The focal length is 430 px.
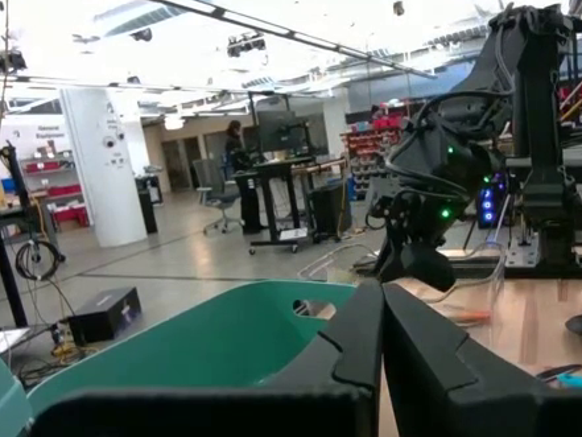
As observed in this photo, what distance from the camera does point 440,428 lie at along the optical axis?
0.199ft

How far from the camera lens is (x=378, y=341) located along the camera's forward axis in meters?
0.074

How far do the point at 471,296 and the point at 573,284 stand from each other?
12.3cm

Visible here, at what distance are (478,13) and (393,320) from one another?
18.683 ft

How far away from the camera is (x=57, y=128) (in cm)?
504.9

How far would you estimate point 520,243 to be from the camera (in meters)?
0.599

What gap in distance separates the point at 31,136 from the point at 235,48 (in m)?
2.429

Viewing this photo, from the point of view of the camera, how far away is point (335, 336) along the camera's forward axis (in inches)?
2.92

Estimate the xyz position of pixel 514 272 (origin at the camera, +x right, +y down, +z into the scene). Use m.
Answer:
(0.303, 0.074, 0.548)

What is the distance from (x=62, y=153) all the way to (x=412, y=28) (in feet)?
13.881

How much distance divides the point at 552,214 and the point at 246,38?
5.102 metres

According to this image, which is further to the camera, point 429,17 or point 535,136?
point 429,17

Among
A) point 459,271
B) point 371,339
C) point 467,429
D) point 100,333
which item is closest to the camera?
point 467,429

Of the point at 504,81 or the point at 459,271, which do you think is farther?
the point at 459,271

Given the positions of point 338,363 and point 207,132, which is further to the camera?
point 207,132

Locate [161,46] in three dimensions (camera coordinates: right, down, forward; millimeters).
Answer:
(-1452, -1952, 5072)

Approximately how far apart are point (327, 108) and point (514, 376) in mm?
5387

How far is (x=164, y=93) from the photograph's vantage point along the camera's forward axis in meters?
5.296

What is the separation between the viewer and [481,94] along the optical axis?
41.0 centimetres

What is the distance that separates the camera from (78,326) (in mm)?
2623

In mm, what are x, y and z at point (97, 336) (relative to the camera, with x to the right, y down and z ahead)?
(-1130, 693, 2640)

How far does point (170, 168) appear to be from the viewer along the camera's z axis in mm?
5637

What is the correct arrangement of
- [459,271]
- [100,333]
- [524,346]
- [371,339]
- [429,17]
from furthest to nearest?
[429,17]
[100,333]
[459,271]
[524,346]
[371,339]
